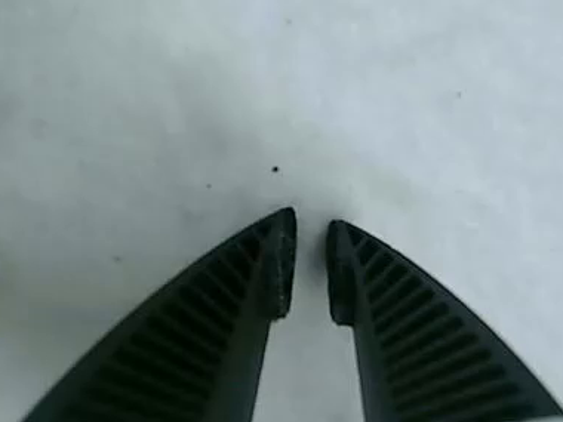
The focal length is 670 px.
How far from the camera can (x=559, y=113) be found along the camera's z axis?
0.439 feet

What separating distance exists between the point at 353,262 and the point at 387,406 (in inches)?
1.30

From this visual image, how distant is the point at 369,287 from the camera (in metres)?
0.11

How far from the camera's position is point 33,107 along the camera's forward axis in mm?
138

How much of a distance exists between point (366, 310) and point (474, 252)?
46mm

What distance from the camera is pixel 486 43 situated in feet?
0.43

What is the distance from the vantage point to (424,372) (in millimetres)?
95

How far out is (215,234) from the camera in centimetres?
14.3

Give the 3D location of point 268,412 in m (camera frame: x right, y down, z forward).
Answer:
(-0.003, 0.045, 0.155)

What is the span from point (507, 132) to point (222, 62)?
0.06m

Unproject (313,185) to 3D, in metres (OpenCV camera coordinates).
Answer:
(0.007, -0.005, 0.140)

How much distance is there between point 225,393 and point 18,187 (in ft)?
0.23

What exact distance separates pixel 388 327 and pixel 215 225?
5.2 cm

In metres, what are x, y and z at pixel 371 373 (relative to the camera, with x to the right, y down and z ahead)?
(0.013, 0.024, 0.099)

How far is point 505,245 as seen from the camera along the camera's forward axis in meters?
0.14

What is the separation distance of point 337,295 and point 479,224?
0.04 meters

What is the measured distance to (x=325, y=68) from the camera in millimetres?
133

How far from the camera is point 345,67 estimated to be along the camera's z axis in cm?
13.3
